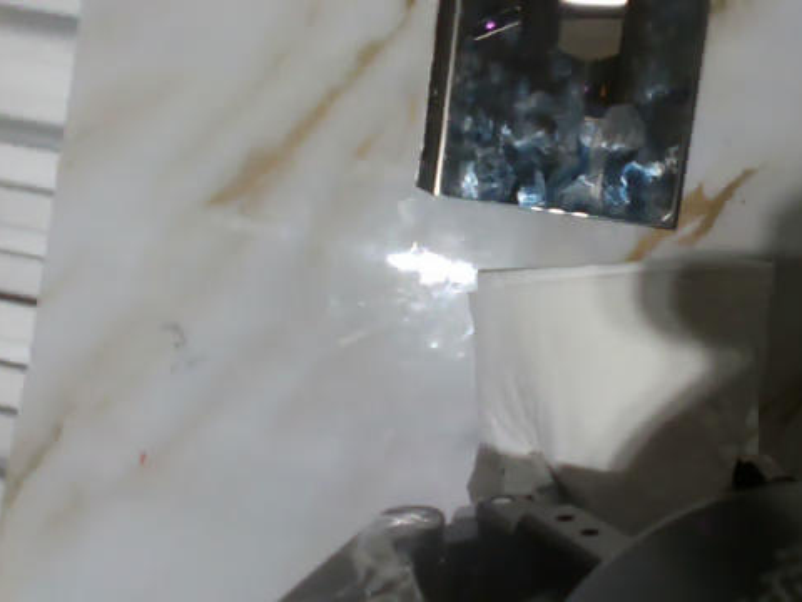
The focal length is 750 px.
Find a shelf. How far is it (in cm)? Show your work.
Location: (560, 109)
Opposite edges: (432, 79), (692, 115)
Size in pixels = sqrt((692 - 432)^2 + (115 - 79)^2) = 262 px
Real size: about 10.1 cm
Depth = focal length * real size / size in pixels = 750 * 10.1 / 262 = 28.9 cm
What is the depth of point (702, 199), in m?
0.29
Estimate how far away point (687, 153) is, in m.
0.29
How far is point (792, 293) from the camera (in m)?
0.29
